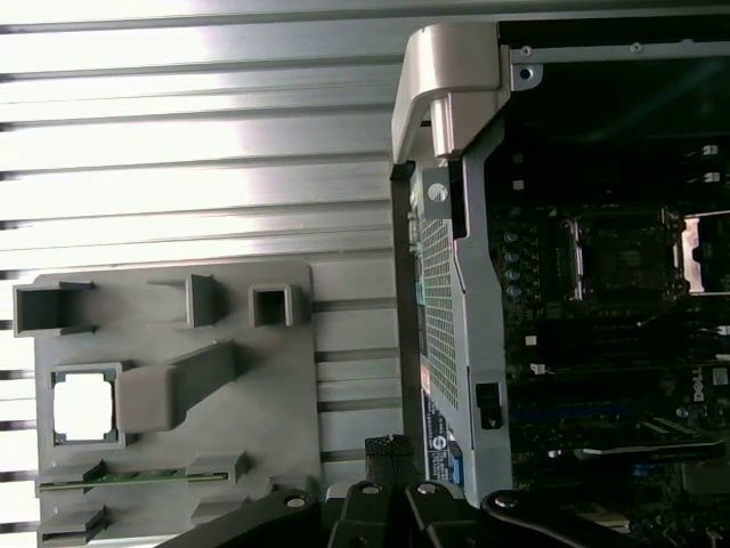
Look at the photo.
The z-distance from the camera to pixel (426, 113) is 224 mm.
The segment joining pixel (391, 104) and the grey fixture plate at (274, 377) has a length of 239 mm.
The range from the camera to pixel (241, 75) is 367 mm.
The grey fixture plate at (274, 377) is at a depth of 356 mm.
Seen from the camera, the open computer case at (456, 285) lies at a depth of 207 mm.
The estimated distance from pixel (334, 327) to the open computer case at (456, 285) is 172 mm.
